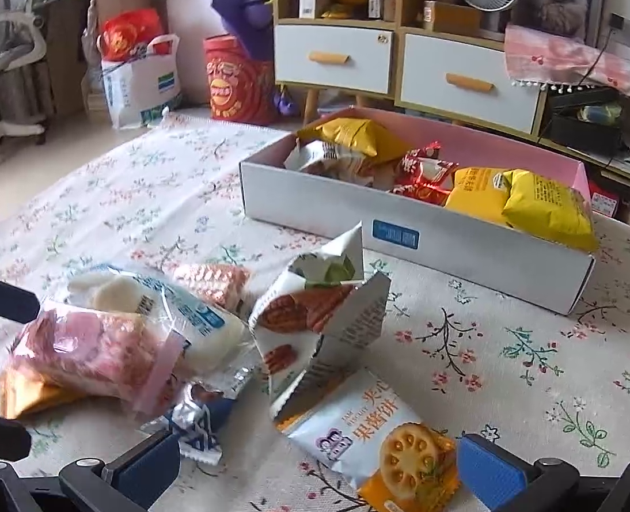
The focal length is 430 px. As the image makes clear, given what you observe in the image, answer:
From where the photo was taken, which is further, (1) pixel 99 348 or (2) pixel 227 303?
(2) pixel 227 303

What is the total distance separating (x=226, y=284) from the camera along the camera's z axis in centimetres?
23.8

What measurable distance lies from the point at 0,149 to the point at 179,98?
3.259 feet

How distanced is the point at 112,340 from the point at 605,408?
0.253 meters

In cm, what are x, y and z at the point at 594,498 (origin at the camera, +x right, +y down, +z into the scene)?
(5.9, 4.8, 6.5)

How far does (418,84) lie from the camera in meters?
1.064

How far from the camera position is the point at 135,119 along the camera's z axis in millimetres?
1641

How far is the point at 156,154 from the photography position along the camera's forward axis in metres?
0.476

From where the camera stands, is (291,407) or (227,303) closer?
(291,407)

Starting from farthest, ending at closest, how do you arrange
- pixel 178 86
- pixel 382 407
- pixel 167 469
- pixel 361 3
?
pixel 178 86 → pixel 361 3 → pixel 382 407 → pixel 167 469

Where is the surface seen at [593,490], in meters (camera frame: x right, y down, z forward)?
(0.060, 0.047, 0.067)

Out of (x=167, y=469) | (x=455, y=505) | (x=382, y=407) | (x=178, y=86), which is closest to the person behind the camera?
(x=167, y=469)

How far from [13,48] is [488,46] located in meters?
1.912

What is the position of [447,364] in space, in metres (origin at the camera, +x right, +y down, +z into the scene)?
(0.069, 0.055, 0.209)

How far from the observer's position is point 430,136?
42.2cm

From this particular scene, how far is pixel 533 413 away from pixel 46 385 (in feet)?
0.822

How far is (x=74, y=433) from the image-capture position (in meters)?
0.175

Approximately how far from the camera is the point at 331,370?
0.189 metres

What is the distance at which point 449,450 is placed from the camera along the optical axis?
15.9 cm

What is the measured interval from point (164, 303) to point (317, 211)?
13.4 cm

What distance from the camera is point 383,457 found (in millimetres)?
153

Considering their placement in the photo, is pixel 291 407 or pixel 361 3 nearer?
pixel 291 407

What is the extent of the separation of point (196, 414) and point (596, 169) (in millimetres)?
1116
